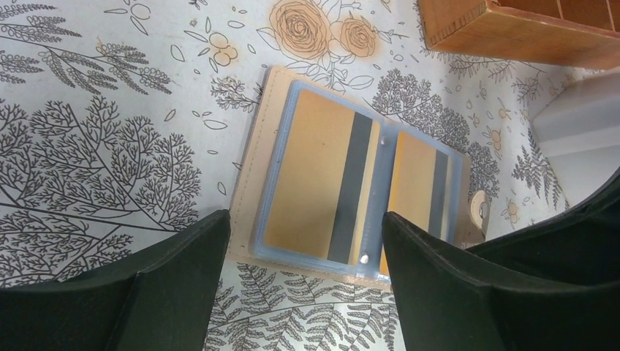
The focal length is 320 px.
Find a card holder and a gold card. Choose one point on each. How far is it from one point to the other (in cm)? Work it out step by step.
Card holder: pixel (358, 167), depth ≈ 18.1 cm
Gold card: pixel (317, 212), depth ≈ 16.6 cm
Gap in the image plane ≈ 3.4 cm
Depth gap = 18.1 − 16.6 = 1.5 cm
Distance = √(gap in the image plane² + depth gap²) = √(3.4² + 1.5²) = 3.7 cm
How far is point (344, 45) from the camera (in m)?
0.198
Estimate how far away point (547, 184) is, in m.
0.278
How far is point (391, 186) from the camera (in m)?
0.189
